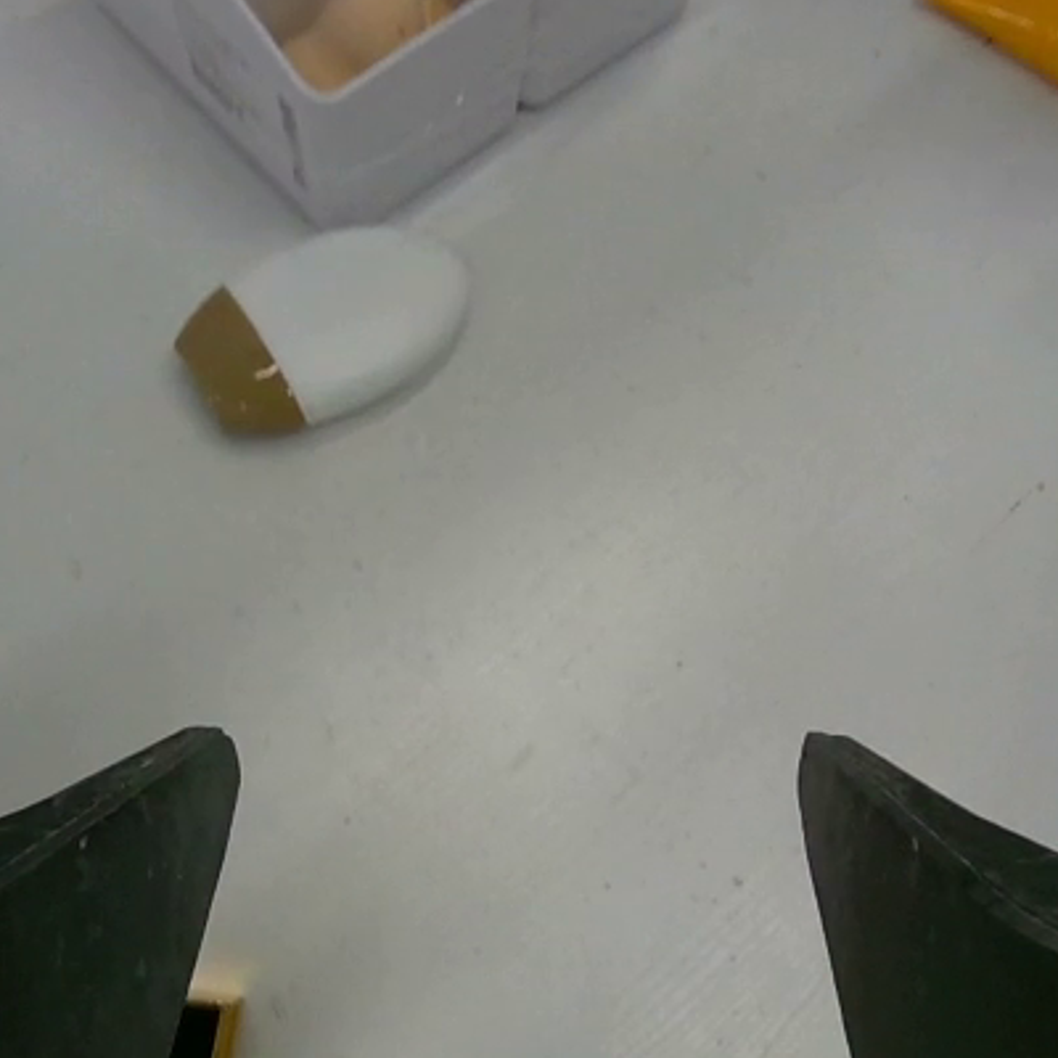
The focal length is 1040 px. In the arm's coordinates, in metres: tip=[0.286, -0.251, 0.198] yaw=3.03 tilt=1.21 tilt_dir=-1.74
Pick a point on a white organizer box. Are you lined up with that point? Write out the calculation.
White organizer box: pixel (353, 152)
Where the gripper would land, going straight down: (460, 875)
Error right in the picture ≈ -0.043 m
Error up in the picture ≈ 0.220 m
Picture right, in the arm's axes = (cos(yaw), sin(yaw)) = (cos(3.03), sin(3.03)) = (-0.994, 0.111)
Picture up, in the arm's axes = (-sin(yaw), cos(yaw)) = (-0.111, -0.994)
Move = error right · picture right + error up · picture up = -0.043 · (-0.994, 0.111) + 0.220 · (-0.111, -0.994) = (0.018, -0.223) m
New position = tip + move = (0.286, -0.251) + (0.018, -0.223) = (0.304, -0.474) m
Length of the move = √(0.018² + (-0.223)²) = 0.224 m
Lined up (within 0.02 m)? 0.224 ≥ 0.02, so no
